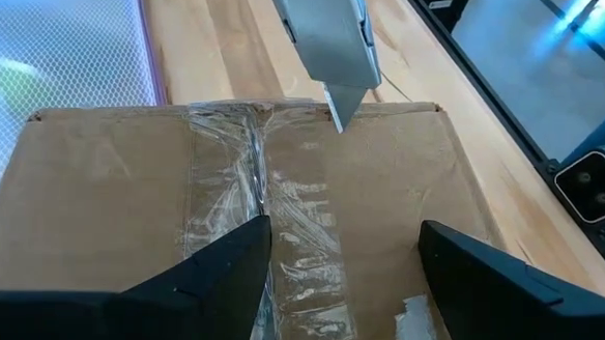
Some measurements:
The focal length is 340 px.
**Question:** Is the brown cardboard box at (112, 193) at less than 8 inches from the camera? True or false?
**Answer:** True.

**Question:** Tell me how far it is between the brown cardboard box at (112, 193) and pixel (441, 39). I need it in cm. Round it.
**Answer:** Somewhere around 34 centimetres.

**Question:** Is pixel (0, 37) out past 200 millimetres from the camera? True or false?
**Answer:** True.

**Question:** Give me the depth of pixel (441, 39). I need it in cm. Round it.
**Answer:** Estimated at 34 centimetres.

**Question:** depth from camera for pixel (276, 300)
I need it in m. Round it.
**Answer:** Approximately 0.10 metres.

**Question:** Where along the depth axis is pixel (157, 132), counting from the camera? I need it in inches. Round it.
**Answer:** Approximately 5 inches.

